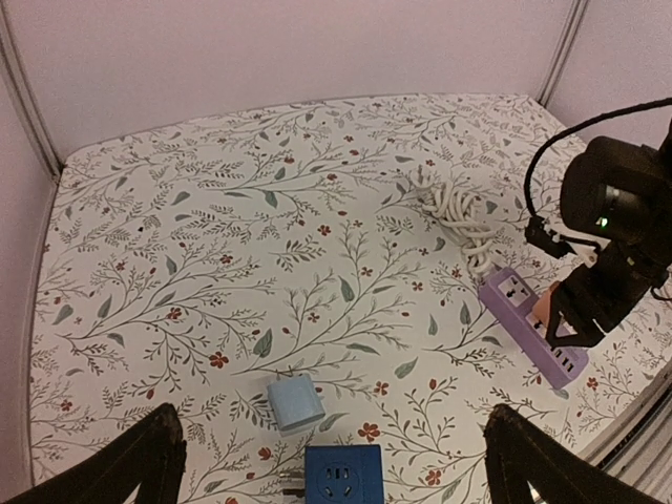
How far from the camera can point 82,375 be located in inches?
11.87

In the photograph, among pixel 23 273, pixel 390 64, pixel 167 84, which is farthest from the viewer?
pixel 390 64

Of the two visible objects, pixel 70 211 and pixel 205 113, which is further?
pixel 205 113

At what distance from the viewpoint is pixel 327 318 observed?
0.377 metres

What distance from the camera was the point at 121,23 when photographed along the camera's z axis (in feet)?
1.354

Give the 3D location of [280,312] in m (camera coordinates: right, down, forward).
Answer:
(-0.056, 0.071, 0.377)

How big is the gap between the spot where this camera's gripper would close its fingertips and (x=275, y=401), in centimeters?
22.3

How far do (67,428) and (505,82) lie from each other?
1066 mm

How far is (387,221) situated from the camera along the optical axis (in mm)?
475

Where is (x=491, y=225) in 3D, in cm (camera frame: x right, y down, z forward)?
(23.3, -3.1, 48.8)

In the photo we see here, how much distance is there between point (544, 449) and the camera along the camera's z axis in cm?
6.5

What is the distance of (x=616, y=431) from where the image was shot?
29.7 cm

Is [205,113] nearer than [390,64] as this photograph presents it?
Yes

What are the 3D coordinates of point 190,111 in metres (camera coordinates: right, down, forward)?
(-0.258, -0.244, 0.584)

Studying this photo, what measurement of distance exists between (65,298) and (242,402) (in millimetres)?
261

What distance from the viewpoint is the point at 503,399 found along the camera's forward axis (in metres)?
0.328

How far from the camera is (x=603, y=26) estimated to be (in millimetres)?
591

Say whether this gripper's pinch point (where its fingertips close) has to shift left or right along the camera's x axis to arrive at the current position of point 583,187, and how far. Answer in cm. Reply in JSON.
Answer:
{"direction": "right", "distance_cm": 17.4}

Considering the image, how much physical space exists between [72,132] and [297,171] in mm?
428

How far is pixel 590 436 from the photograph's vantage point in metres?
0.296

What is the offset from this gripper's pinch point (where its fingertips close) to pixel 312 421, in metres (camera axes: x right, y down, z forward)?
(-0.019, 0.111, 0.214)

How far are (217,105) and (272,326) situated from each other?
17.16 inches

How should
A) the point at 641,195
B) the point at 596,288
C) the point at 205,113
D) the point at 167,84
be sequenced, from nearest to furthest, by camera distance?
the point at 641,195
the point at 596,288
the point at 167,84
the point at 205,113

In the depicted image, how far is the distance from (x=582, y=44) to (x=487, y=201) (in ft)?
2.061

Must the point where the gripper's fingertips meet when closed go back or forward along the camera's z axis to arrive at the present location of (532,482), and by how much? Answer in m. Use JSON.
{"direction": "back", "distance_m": 0.028}

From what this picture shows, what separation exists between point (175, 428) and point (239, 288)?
306 millimetres
